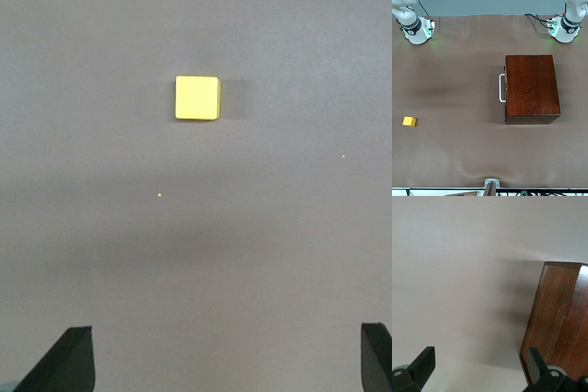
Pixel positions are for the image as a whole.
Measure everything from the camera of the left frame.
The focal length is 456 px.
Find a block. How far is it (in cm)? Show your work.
Pixel: (197, 98)
Edge pixels: (174, 98), (221, 98)
Size in pixels = 221 - 174 = 47 px
Physical size ≈ 5.7 cm
Depth = focal length * physical size / size in pixels = 456 * 5.7 / 47 = 55.3 cm
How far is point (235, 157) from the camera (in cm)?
59.2
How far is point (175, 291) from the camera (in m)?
0.61
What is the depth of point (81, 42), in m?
0.57
